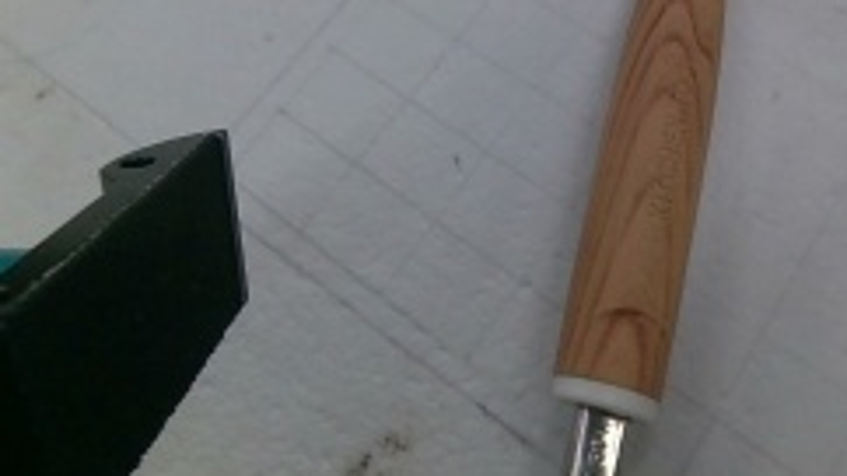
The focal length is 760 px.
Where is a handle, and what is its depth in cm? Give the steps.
Location: (656, 141)
Edge pixels: (605, 144), (701, 164)
Span in pixels = sqrt((701 - 605)**2 + (164 - 144)**2) = 98 px
Actual span ~ 2.0 cm
Distance = focal length * actual span / span in pixels = 760 * 2.0 / 98 = 15.5 cm
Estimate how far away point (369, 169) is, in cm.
17.4
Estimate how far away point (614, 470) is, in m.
0.136
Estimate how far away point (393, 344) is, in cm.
15.9
